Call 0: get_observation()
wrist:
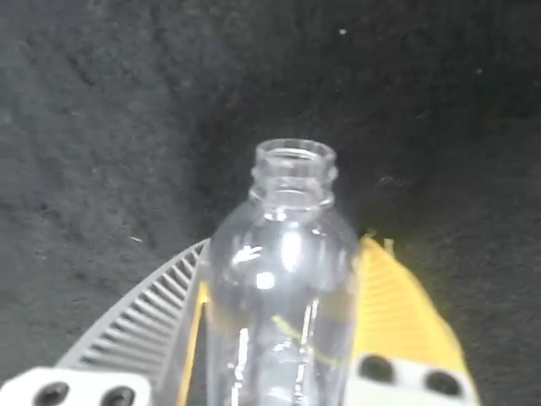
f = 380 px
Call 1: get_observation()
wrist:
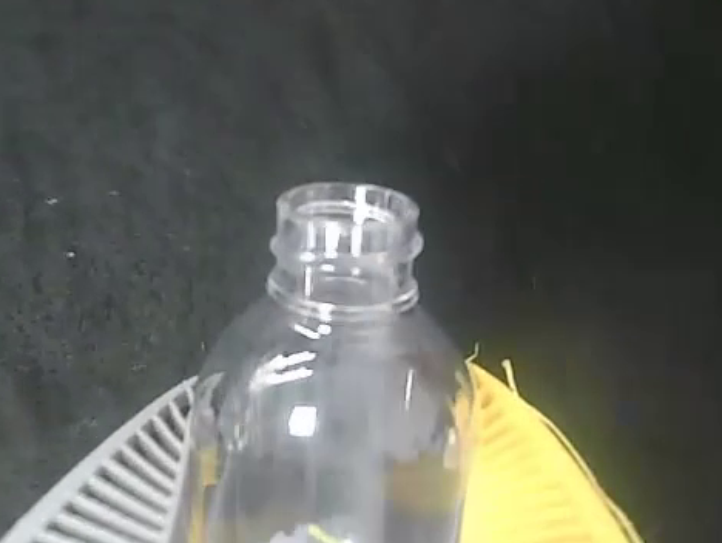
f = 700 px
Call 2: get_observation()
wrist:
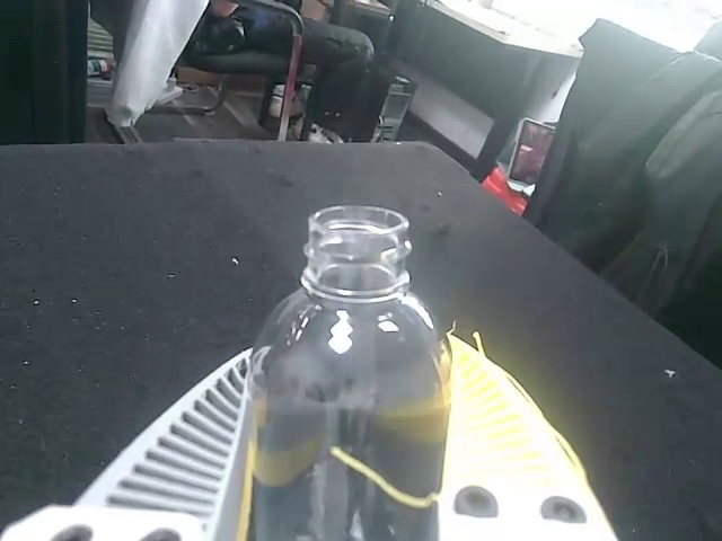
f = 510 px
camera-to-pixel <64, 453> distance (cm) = 20.8
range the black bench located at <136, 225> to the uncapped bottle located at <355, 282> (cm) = 27.7
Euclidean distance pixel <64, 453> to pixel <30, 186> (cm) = 20.4
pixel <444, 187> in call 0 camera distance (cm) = 11.0
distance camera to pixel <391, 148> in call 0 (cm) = 10.7
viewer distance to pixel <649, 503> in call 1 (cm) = 17.4
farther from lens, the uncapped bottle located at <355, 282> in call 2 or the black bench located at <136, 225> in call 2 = black bench
